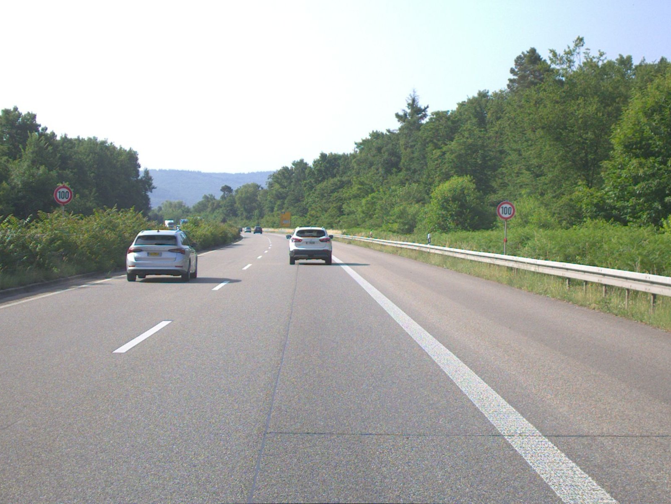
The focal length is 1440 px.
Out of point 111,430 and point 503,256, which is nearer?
point 111,430

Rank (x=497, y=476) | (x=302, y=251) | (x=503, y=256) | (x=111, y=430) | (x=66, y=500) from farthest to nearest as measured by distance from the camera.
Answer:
(x=302, y=251) → (x=503, y=256) → (x=111, y=430) → (x=497, y=476) → (x=66, y=500)

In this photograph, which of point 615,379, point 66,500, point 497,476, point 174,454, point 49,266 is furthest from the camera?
point 49,266

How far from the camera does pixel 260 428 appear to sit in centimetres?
1103

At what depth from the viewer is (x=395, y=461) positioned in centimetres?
964

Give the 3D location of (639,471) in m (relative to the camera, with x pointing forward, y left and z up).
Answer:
(9.25, -1.96, -1.40)

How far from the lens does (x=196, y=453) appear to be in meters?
9.73

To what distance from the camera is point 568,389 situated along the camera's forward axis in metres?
13.9

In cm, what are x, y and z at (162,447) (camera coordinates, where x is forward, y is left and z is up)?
(1010, 121, -137)

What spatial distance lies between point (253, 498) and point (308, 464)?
40.0 inches

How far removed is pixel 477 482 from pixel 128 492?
6.95 feet

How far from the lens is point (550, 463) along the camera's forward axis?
31.1 feet

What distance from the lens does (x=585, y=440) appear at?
10.6 metres

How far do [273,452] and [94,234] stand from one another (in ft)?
125

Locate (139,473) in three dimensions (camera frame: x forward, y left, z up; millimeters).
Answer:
(8961, 1223, -1374)

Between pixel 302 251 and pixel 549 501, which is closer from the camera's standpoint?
pixel 549 501

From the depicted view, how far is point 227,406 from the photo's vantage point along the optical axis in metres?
12.4

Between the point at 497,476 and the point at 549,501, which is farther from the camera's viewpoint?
the point at 497,476

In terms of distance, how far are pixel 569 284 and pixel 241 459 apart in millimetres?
24380

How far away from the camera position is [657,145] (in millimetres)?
55821

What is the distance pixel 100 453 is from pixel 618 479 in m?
3.48

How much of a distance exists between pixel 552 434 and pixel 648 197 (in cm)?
4428

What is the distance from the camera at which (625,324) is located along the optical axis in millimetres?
23531
